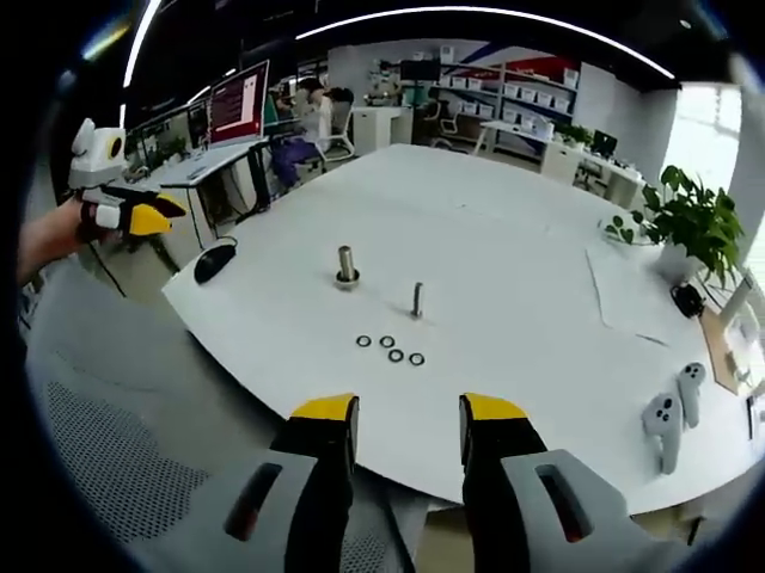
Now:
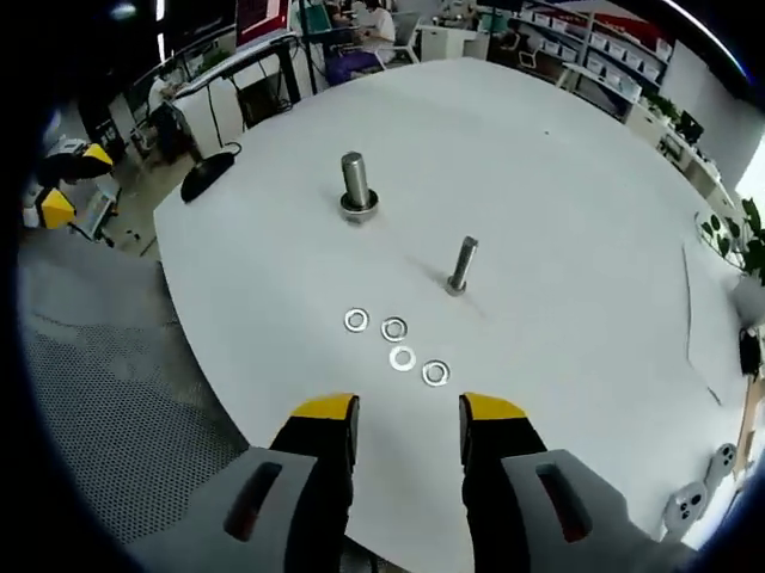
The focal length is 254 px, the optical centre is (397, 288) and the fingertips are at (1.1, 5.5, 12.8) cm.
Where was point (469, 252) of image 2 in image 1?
[419, 292]
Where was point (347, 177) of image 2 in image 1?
[342, 262]
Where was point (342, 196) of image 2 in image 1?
[336, 274]
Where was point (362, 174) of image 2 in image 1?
[350, 259]
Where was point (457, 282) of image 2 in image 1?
[416, 312]
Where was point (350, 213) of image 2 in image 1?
[343, 284]
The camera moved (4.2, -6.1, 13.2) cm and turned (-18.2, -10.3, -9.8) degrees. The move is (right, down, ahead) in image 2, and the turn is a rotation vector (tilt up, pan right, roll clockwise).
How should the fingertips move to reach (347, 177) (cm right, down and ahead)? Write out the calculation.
In image 1: (342, 262)
Lens distortion: small
With the camera's turn undone = (342, 262) rotated by (18.2, 10.3, 9.8) degrees = (399, 170)
Shift in x = 399 − 347 = 52 px
Pixels from centre = 399 − 397 = 2 px
Depth = (focal length × move right − pixels from centre × move ahead) / shift = (254 × 4.2 − 2 × 13.2) / 52 = (1066.8 − 26.4) / 52 = 1040.4 / 52 = 20.0 cm
Right of the camera ≈ -4.3 cm
Down from the camera ≈ -9.5 cm
From the fingertips = (right, down, depth) − fingertips = (-4.3, -9.5, 20.0) − (1.1, 5.5, 12.8) = (-5.4, -15.0, 7.2) cm
Between the fingers? no
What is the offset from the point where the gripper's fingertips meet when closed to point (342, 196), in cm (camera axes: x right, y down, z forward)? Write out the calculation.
In image 1: (336, 274)
Lens distortion: small
With the camera's turn undone = (336, 274) rotated by (18.2, 10.3, 9.8) degrees = (391, 183)
Shift in x = 391 − 342 = 49 px
Pixels from centre = 391 − 397 = -6 px
Depth = (focal length × move right − pixels from centre × move ahead) / shift = (254 × 4.2 − (-6) × 13.2) / 49 = (1066.8 − (-79.2)) / 49 = 1146 / 49 = 23.4 cm
Right of the camera ≈ -5.4 cm
Down from the camera ≈ -9.1 cm
From the fingertips = (right, down, depth) − fingertips = (-5.4, -9.1, 23.4) − (1.1, 5.5, 12.8) = (-6.5, -14.6, 10.6) cm
Between the fingers? no
